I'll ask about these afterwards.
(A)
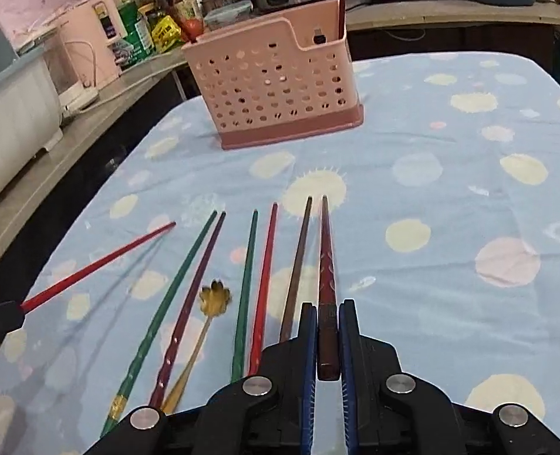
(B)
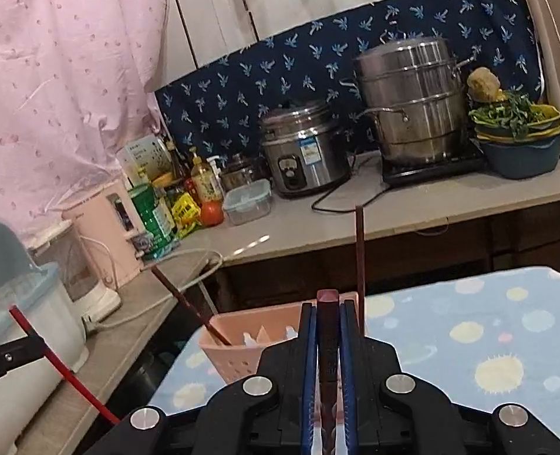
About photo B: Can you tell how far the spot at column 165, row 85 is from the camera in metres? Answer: Roughly 1.437 metres from the viewpoint.
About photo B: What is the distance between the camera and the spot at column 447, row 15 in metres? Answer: The spot at column 447, row 15 sits about 0.976 metres away.
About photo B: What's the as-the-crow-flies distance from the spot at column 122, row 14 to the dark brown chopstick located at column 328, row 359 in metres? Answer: roughly 1.427 metres
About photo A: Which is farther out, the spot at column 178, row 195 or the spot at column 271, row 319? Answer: The more distant is the spot at column 178, row 195.
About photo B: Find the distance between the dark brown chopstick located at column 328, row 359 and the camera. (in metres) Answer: 0.112 metres or so.
